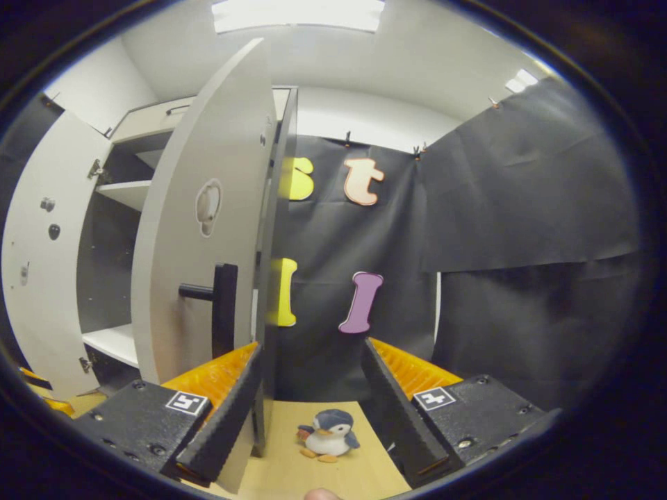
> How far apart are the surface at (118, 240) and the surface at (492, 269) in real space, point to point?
I'd say 1108 mm.
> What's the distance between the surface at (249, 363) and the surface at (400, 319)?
Roughly 855 mm.
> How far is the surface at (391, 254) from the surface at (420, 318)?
Close to 334 mm.
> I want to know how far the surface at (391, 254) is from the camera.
Looks like 910 mm.
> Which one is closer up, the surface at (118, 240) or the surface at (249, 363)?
I'd say the surface at (249, 363).
